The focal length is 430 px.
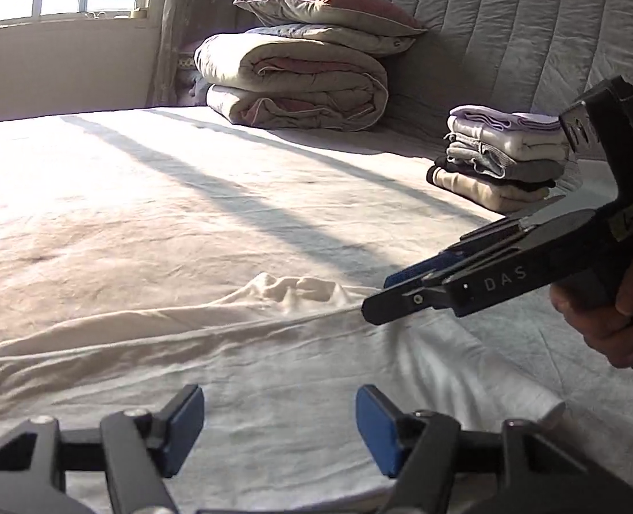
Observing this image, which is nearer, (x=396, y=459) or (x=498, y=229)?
(x=396, y=459)

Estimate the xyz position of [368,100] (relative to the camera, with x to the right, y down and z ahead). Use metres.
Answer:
(0.167, -0.491, 1.282)

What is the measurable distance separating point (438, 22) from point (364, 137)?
0.543 meters

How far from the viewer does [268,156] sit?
31.49 inches

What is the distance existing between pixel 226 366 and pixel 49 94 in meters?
2.514

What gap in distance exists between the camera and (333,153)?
89.9 centimetres

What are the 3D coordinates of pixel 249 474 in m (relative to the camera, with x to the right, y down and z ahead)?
(-0.027, 0.090, 0.161)

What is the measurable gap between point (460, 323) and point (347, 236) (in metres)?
0.178

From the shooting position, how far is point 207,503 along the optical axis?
0.471 feet

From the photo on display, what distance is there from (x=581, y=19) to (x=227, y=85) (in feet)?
3.576

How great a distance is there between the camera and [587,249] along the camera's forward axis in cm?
18.2

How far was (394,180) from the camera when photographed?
0.753m

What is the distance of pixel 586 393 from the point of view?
0.827ft

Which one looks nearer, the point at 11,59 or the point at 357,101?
the point at 357,101

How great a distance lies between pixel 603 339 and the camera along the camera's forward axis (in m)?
0.212

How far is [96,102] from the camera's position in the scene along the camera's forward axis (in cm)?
217.6

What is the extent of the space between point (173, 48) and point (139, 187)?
2020mm

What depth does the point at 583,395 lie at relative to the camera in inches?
9.85

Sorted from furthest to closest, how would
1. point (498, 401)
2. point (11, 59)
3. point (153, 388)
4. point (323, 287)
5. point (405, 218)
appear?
point (11, 59), point (405, 218), point (323, 287), point (498, 401), point (153, 388)

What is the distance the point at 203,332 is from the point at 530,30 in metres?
1.220

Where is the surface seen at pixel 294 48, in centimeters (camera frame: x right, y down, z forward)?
(-5.3, -60.0, 112.8)

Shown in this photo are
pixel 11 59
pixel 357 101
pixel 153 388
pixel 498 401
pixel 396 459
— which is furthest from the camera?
pixel 11 59

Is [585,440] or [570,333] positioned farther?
[570,333]
